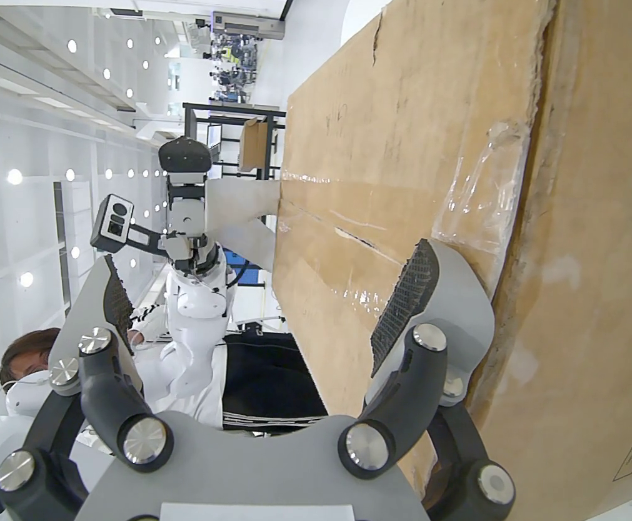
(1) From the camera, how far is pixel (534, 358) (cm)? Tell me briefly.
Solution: Close to 9.2 cm.
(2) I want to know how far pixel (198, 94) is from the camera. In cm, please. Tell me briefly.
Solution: Approximately 497.7 cm.
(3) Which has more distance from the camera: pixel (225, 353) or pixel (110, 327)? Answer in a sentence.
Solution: Pixel (225, 353) is the more distant one.
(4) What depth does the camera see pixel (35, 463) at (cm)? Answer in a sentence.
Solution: It's about 5.5 cm away.
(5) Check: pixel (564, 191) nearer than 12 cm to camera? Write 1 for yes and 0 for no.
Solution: 1
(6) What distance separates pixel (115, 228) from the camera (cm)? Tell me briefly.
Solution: Estimated at 32.6 cm.
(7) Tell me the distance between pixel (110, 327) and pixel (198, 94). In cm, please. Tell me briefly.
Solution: Close to 612.4 cm.
